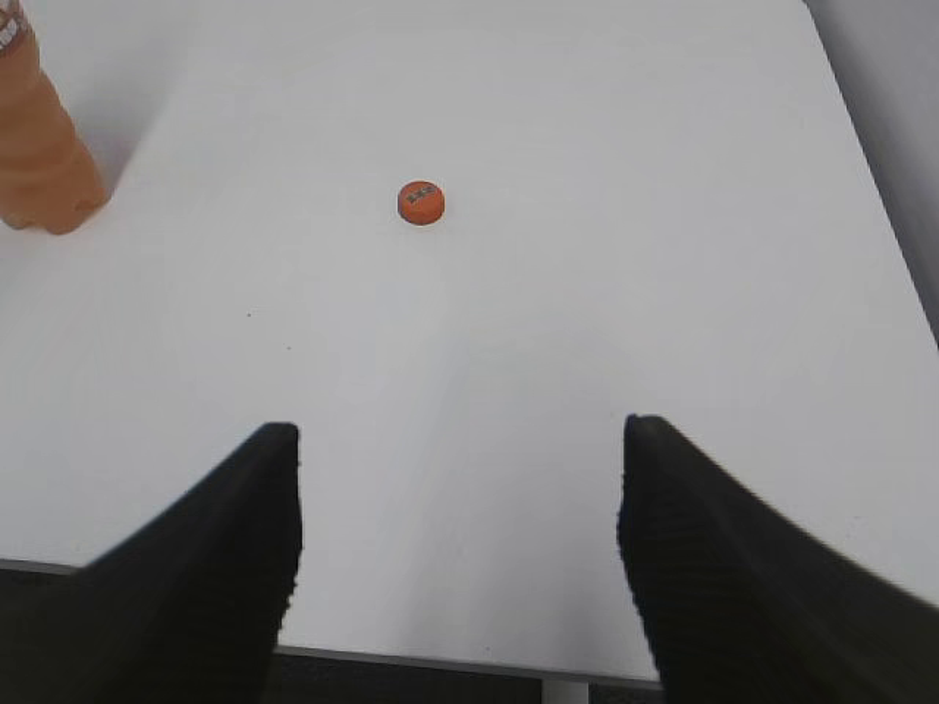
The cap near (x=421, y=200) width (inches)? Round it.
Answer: 1 inch.
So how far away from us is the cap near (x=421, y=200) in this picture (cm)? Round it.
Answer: 45 centimetres.
